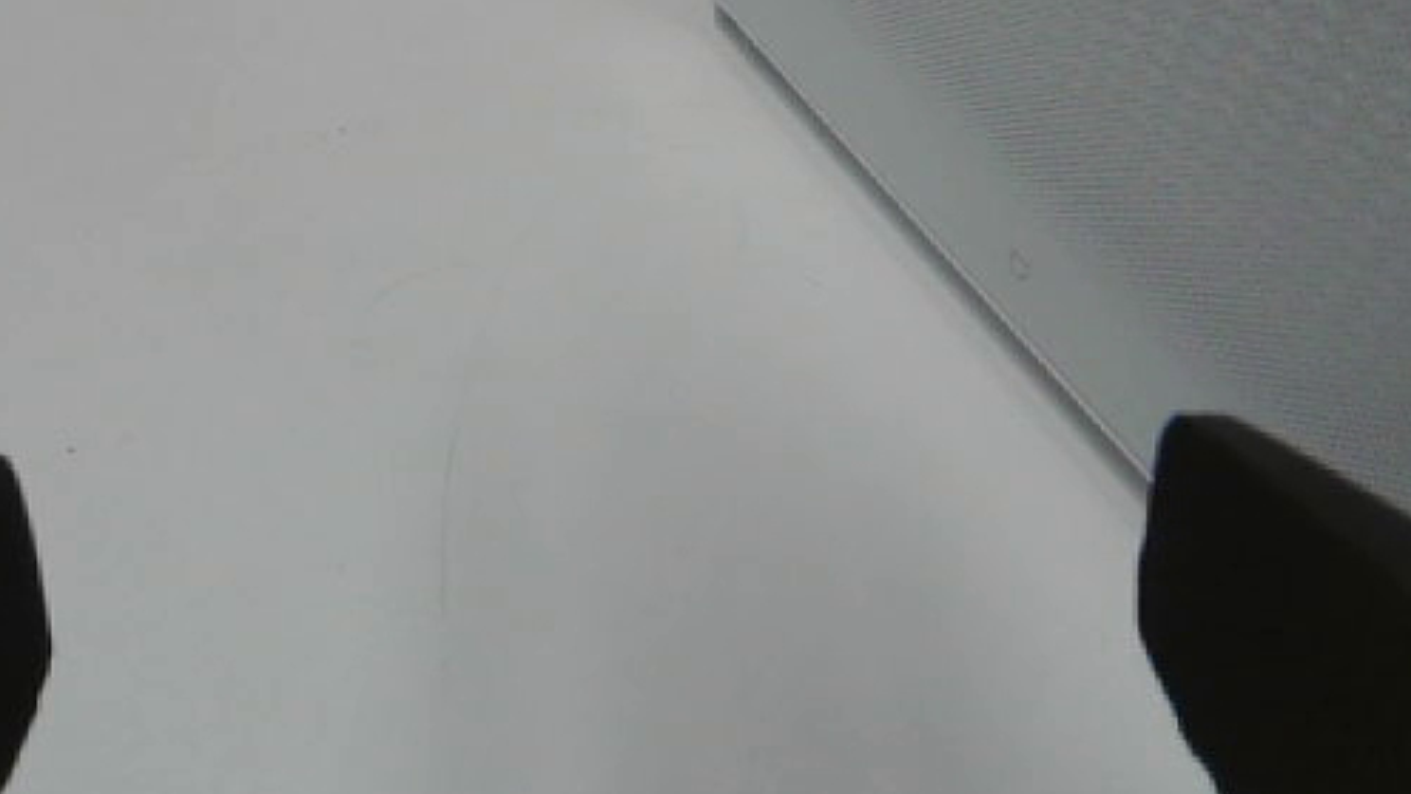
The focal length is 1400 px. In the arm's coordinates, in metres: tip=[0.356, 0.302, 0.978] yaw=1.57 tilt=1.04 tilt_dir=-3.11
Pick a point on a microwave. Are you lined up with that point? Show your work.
Microwave: at (1113, 1)
Spot straight below the gripper: below the image
Gap right in the image ≈ 0.127 m
Gap up in the image ≈ 0.220 m
Image right, in the arm's axes = (cos(yaw), sin(yaw)) = (cos(1.57), sin(1.57)) = (0.001, 1.000)
Image up, in the arm's axes = (-sin(yaw), cos(yaw)) = (-1.000, 0.001)
Move = gap right × image right + gap up × image up = 0.127 × (0.001, 1.000) + 0.220 × (-1.000, 0.001) = (-0.220, 0.127) m
New position = tip + move = (0.356, 0.302) + (-0.220, 0.127) = (0.136, 0.429) m
Distance to move = √((-0.220)² + 0.127²) = 0.254 m
Lined up (within 0.02 m)? 0.254 ≥ 0.02, so no
